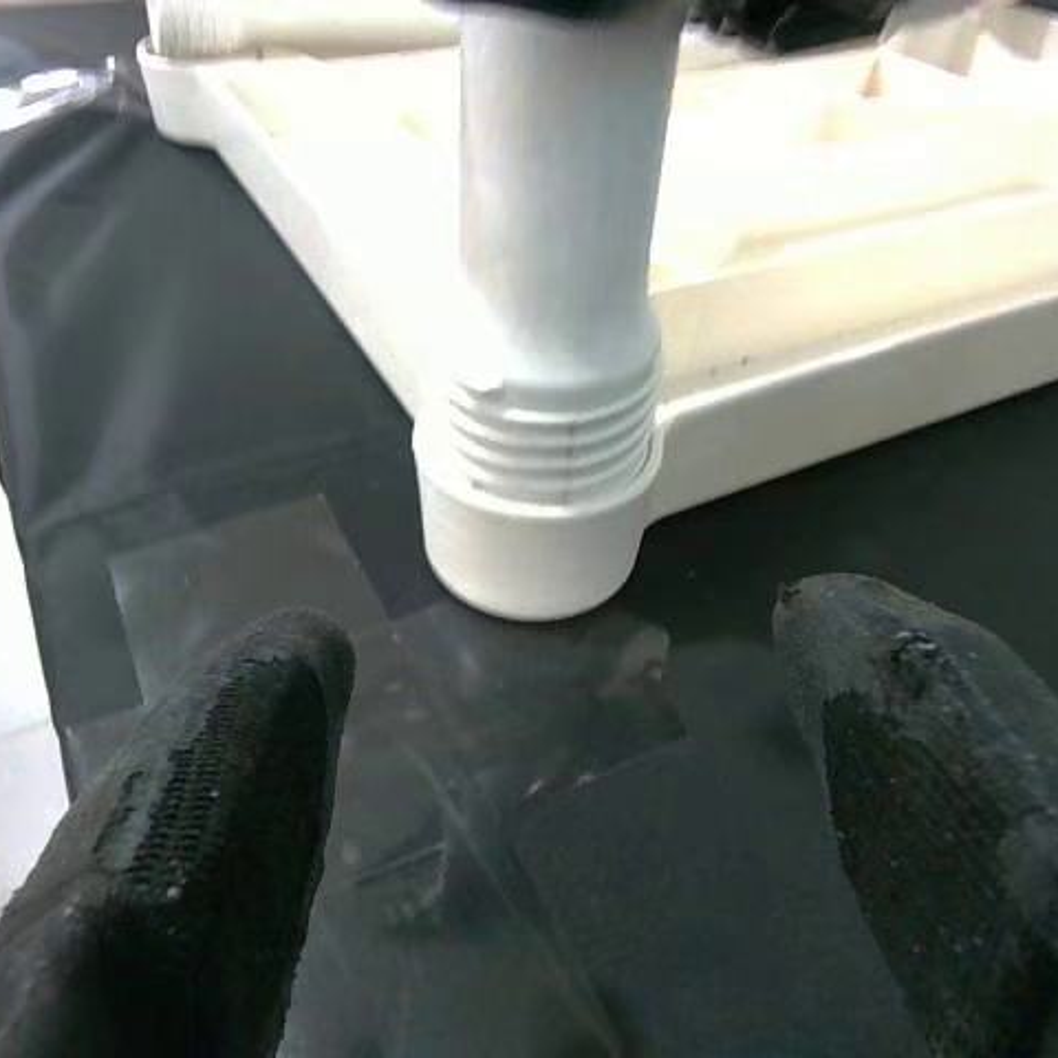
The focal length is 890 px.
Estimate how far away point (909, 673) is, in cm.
7.4
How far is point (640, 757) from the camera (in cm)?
18.4
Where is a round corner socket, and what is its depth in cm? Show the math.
Location: (519, 560)
Endpoints: (424, 523), (645, 527)
Apparent size = sqrt((645 - 424)**2 + (527 - 523)**2) = 221 px
True size ~ 4.8 cm
Depth = focal length * true size / apparent size = 890 * 4.8 / 221 = 19.3 cm
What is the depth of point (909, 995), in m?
0.071
